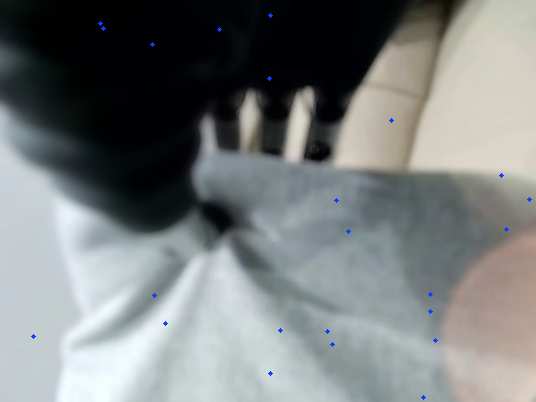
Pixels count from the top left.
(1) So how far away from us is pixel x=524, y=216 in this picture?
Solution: I'd estimate 8 cm.
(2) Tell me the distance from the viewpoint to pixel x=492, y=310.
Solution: Approximately 8 cm.
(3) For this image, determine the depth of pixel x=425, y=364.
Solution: Somewhere near 8 cm.
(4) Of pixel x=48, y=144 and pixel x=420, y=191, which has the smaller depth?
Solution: Pixel x=48, y=144 is closer to the camera.
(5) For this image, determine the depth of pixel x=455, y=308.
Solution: 9 cm or so.
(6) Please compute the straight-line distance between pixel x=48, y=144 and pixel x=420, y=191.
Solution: Around 11 cm, point to point.
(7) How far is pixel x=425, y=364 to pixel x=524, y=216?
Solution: 6 cm
